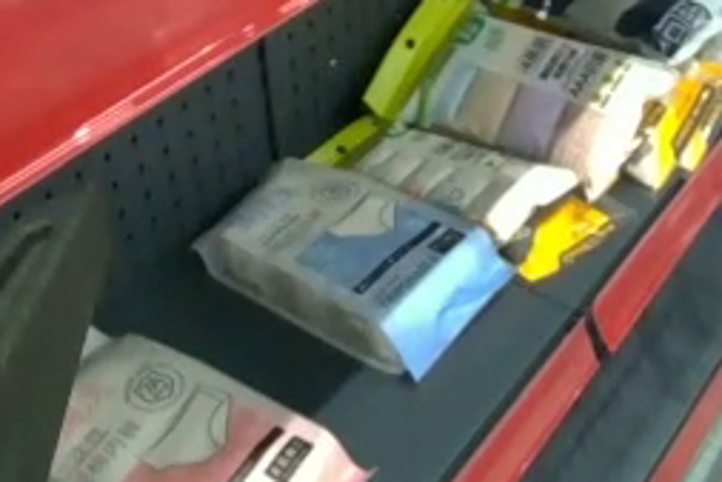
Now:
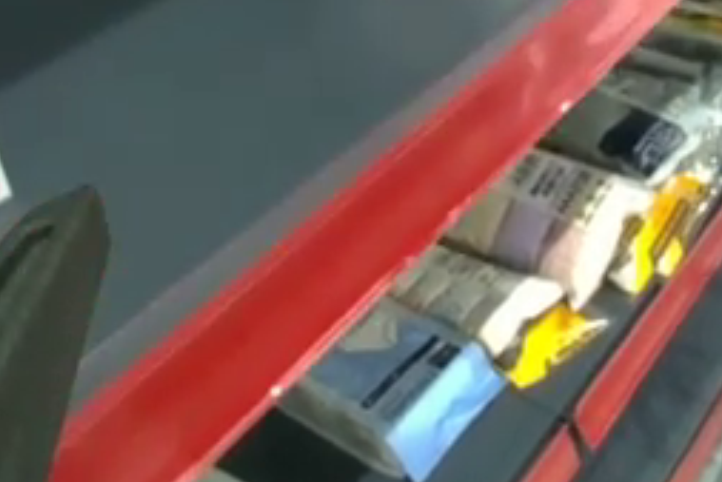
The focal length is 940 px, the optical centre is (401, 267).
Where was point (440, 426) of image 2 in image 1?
[442, 316]
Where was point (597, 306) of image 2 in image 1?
[615, 199]
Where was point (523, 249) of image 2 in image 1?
[533, 136]
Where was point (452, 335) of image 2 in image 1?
[454, 221]
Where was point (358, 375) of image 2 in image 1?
[350, 260]
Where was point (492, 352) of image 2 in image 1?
[499, 239]
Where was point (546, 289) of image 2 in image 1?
[559, 176]
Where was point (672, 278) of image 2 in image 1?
[695, 172]
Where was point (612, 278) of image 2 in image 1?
[630, 170]
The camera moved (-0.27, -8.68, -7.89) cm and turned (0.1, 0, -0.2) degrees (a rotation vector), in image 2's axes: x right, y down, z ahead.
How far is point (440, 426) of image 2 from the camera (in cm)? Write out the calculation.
Same point in image 1: (442, 316)
Lens distortion: small
Corrected for the turn = (442, 316) rotated by (-0.1, 0, 0.2) degrees = (442, 318)
Shift in y = 318 - 426 = -108 px
Pixels from centre = 318 - 267 = 51 px
Depth = (focal length · move down - pixels from centre · move ahead) / shift = (940 · (-8.68) - 51 · (-7.89)) / (-108) = (-8159.2 - (-402.39)) / (-108) = -7756.81 / (-108) = 71.8 cm
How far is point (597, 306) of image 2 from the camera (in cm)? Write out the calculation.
Same point in image 1: (615, 199)
Lens distortion: small
Corrected for the turn = (615, 199) rotated by (-0.1, 0, 0.2) degrees = (615, 201)
Shift in y = 201 - 306 = -105 px
Pixels from centre = 201 - 267 = -66 px
Depth = (focal length · move down - pixels from centre · move ahead) / shift = (940 · (-8.68) - (-66) · (-7.89)) / (-105) = (-8159.2 - 520.74) / (-105) = -8679.94 / (-105) = 82.7 cm
